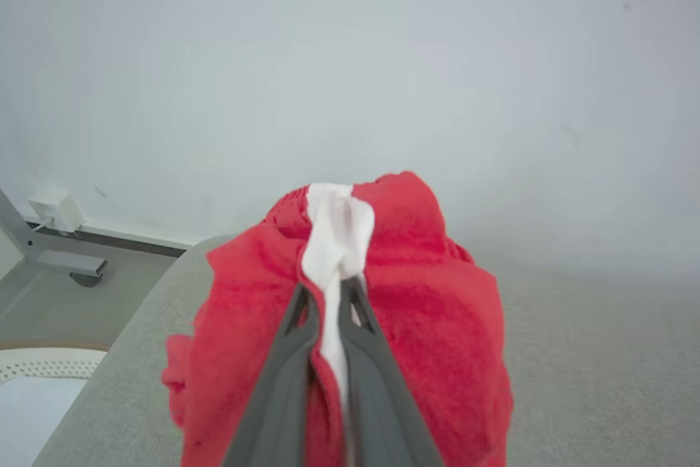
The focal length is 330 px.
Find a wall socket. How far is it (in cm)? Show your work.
Position in the image: (54, 205)
Edge pixels: (46, 194), (71, 231)
Apparent size = sqrt((71 - 46)^2 + (231 - 194)^2) = 45 px
True size ≈ 10.0 cm
Depth = focal length * true size / apparent size = 330 * 10.0 / 45 = 73.3 cm
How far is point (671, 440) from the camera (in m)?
0.228
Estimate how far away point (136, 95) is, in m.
0.549
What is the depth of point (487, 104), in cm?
45.2
